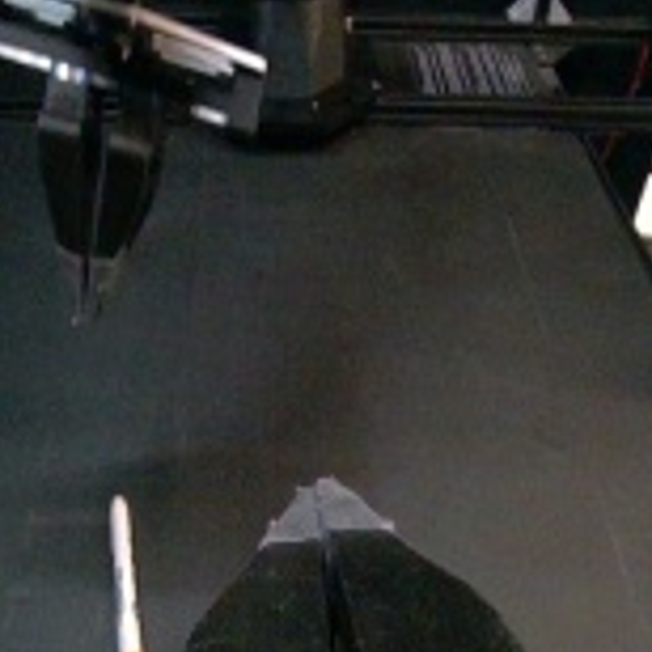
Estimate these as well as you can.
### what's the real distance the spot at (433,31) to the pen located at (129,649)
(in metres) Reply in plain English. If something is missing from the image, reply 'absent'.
The Euclidean distance from the spot at (433,31) to the pen located at (129,649) measures 0.723 m.

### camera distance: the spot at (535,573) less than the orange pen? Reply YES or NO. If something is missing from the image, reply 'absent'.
absent

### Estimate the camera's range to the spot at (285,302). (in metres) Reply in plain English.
The range from the camera to the spot at (285,302) is 0.531 m.

